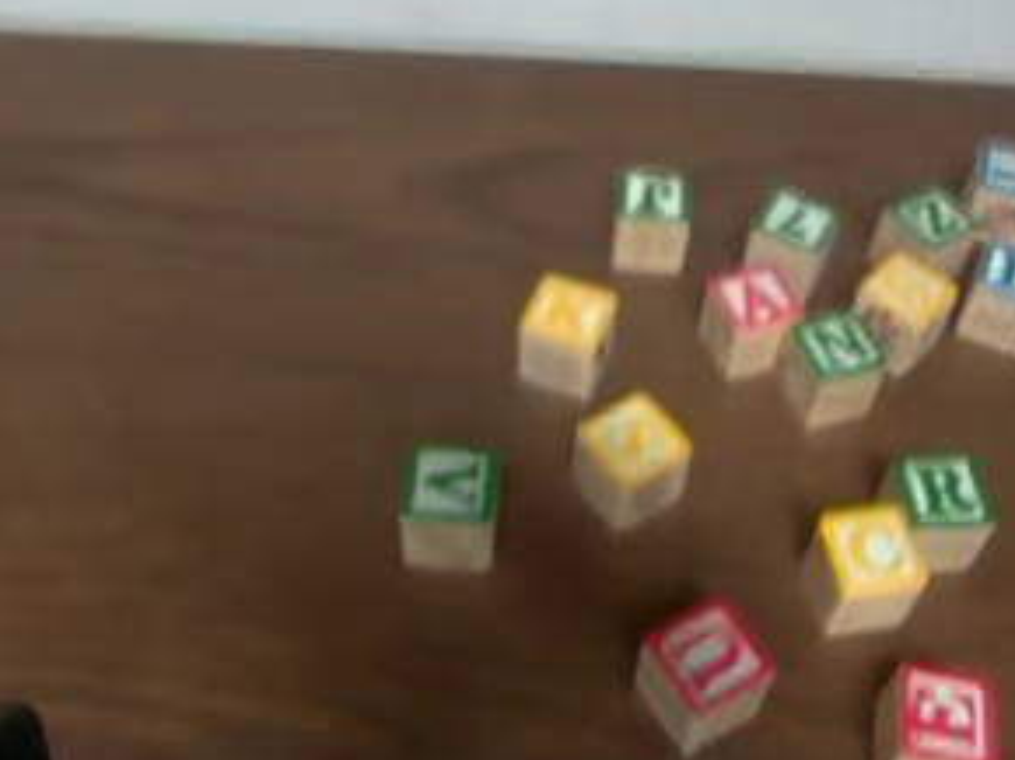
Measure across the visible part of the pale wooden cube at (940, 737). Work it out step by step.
Real span ≈ 3.4 cm
Edges: (876, 737), (995, 737)
Span in the image = 995 - 876 = 119 px
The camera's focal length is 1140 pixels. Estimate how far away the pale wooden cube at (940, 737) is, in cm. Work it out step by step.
Distance from the camera = focal length * real span / span in the image = 1140 * 3.4 / 119 = 32.6 cm
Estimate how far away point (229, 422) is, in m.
0.421
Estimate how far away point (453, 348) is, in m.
0.450
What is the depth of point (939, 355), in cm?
46.1
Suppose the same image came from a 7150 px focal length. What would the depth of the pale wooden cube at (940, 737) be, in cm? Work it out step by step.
Distance from the camera = focal length * real span / span in the image = 7150 * 3.4 / 119 = 204.3 cm
